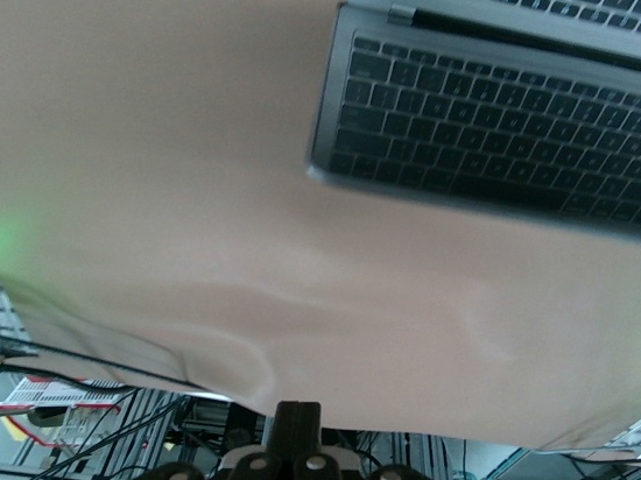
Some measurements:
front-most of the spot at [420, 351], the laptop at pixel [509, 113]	The laptop at pixel [509, 113]
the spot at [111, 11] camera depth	0.303 m
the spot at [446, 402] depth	0.590 m
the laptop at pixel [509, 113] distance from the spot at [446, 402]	0.408 m
